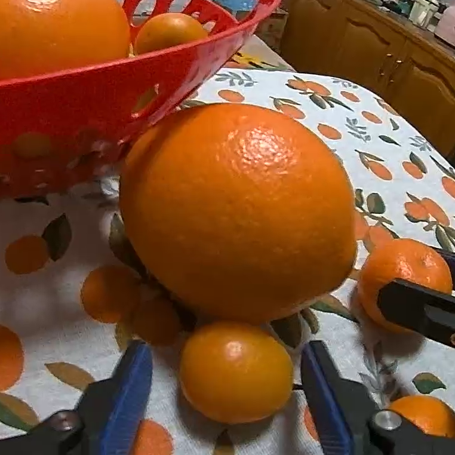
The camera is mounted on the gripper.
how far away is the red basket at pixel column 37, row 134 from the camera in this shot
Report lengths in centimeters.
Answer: About 9.5 centimeters
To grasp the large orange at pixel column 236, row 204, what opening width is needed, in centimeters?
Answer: About 7.0 centimeters
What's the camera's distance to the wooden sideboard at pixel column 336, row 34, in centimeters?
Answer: About 137.4 centimeters
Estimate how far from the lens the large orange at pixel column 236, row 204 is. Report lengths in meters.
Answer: About 0.098 meters
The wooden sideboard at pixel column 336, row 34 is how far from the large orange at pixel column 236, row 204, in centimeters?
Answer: About 167.1 centimeters
